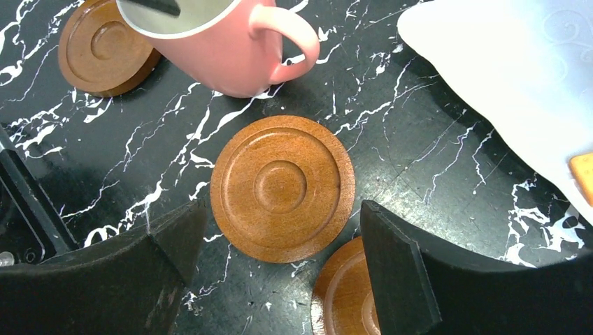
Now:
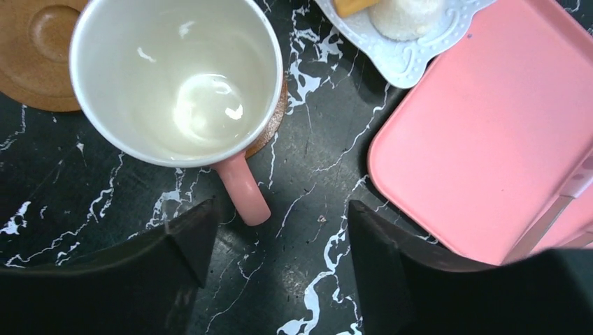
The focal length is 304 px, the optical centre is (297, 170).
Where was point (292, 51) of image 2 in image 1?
[511, 232]
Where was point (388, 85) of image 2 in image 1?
out of view
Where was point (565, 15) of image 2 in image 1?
out of view
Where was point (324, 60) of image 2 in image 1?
[556, 248]
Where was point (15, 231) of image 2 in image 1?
out of view
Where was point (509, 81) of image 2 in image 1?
out of view
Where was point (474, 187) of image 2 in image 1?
out of view
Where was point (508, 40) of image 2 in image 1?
out of view
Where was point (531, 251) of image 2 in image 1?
out of view
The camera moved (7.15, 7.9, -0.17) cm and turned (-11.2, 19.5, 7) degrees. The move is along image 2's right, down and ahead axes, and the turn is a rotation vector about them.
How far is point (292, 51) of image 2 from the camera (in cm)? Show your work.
Same point in image 1: (511, 232)
Lens distortion: small
Corrected for the turn = (511, 232) rotated by (11.2, -19.5, -7) degrees = (382, 150)
Parallax in y = 150 − 51 = 99 px
Pixels from centre = 150 − 170 = -20 px
Depth = (focal length × move down − pixels from centre × move ahead) / parallax = (304 × 7.9 − (-20) × (-0.17)) / 99 = (2401.6 − 3.4) / 99 = 2398.2 / 99 = 24.2 cm
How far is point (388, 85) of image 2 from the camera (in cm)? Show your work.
Same point in image 1: out of view, so can't triangulate
Depth by eye ≈ 24.9 cm
